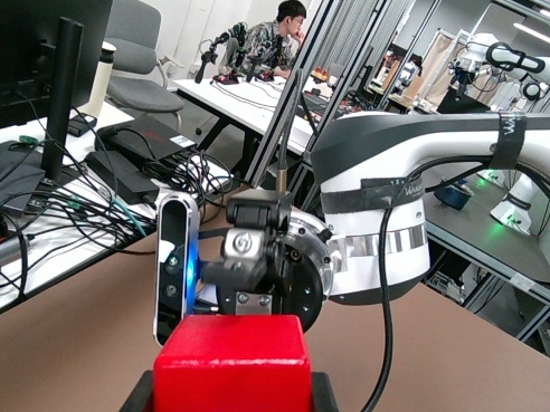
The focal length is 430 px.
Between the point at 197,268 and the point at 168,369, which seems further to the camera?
the point at 197,268

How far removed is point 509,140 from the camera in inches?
14.70

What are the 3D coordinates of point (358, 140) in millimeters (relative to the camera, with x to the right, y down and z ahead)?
(71, -56, 378)

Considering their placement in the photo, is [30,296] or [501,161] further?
[30,296]

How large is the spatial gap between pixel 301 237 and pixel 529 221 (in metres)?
2.73

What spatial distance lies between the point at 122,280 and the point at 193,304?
590 mm

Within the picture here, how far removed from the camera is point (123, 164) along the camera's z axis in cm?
110.2

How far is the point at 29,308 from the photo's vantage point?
0.63 meters

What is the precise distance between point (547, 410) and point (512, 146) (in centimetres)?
93.4

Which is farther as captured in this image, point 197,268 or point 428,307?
point 428,307

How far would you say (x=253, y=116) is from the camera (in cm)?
227.4

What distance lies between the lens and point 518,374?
1.09 meters

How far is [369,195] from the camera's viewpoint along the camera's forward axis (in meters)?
0.37

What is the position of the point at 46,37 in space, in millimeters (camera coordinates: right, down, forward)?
(-456, -336, 864)

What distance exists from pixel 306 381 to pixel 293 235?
188 millimetres

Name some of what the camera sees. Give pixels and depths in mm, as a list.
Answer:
- block (230,406): 129 mm

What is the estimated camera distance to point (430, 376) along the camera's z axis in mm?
923

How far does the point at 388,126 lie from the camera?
0.38 meters
